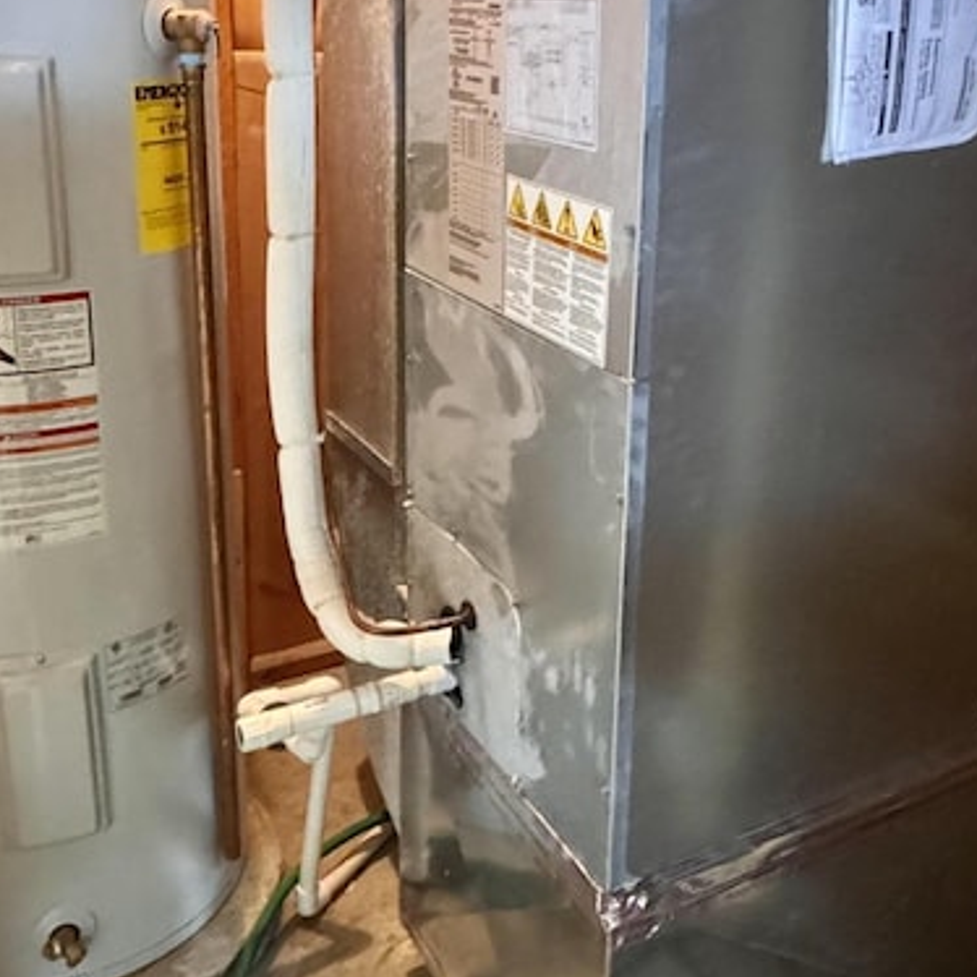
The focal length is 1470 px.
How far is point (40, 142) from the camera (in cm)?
153.9
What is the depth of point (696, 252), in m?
1.24
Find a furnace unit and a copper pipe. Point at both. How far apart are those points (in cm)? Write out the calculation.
Furnace unit: at (732, 301), depth ≈ 127.5 cm
Copper pipe: at (212, 455), depth ≈ 184.0 cm
Difference across the image ≈ 62.0 cm
Depth difference = 184.0 - 127.5 = 56.5 cm
Straight-line distance = √(difference across the image² + depth difference²) = √(62.0² + 56.5²) = 83.9 cm
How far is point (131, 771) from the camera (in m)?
1.78
